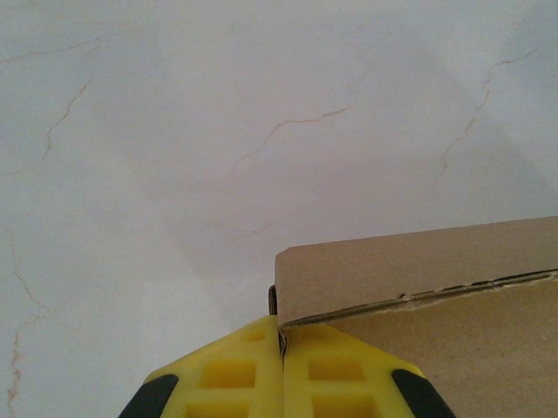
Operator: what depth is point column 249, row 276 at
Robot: 10.6 inches.
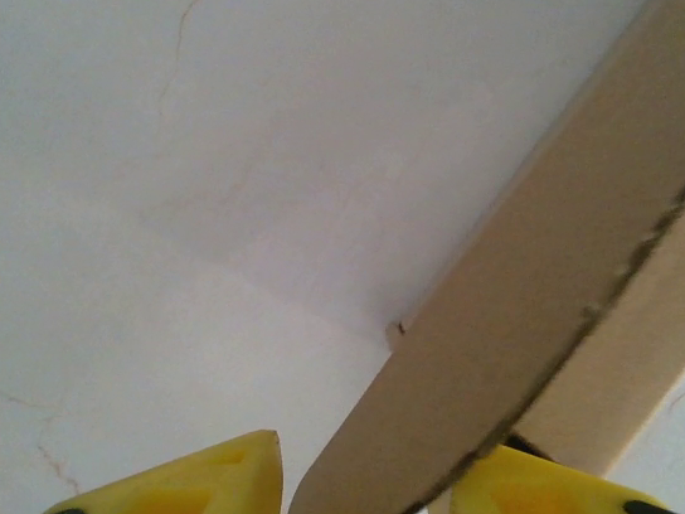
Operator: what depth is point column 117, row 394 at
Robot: 11.2 inches.
